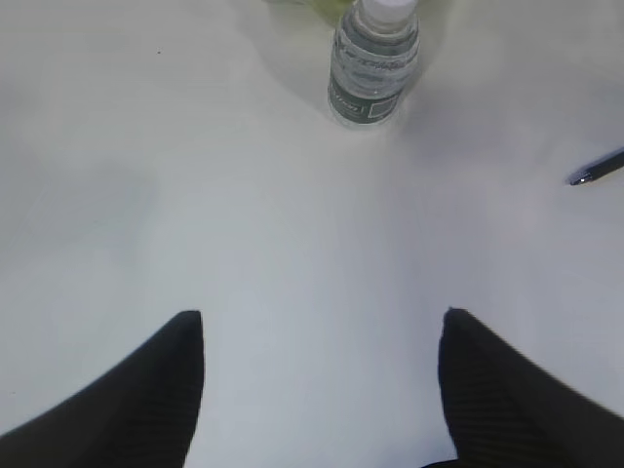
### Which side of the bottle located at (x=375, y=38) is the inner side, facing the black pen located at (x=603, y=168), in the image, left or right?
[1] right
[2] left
[1] right

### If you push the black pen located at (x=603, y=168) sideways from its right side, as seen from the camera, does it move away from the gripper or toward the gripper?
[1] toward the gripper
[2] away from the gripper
[1] toward the gripper

